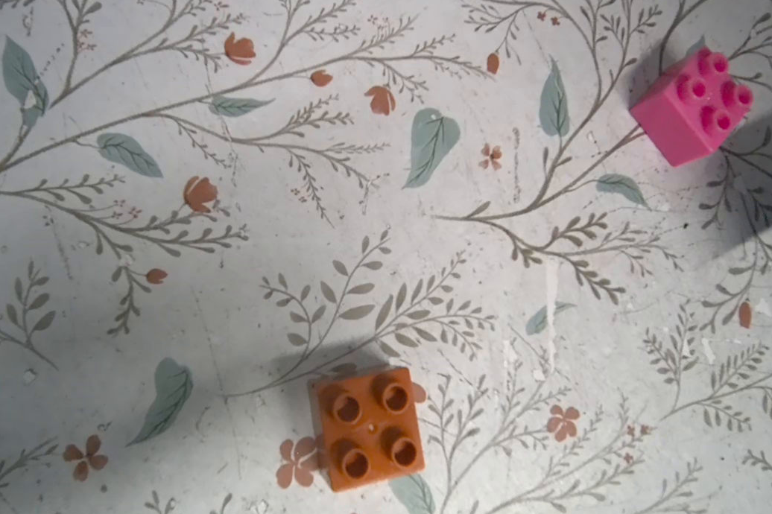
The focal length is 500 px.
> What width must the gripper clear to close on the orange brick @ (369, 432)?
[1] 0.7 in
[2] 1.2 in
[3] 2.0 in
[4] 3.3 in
[2] 1.2 in
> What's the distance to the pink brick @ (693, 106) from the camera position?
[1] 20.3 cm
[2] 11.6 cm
[1] 20.3 cm
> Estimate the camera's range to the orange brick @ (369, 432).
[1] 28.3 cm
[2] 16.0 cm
[2] 16.0 cm
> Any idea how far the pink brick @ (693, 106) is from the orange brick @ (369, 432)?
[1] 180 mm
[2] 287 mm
[1] 180 mm
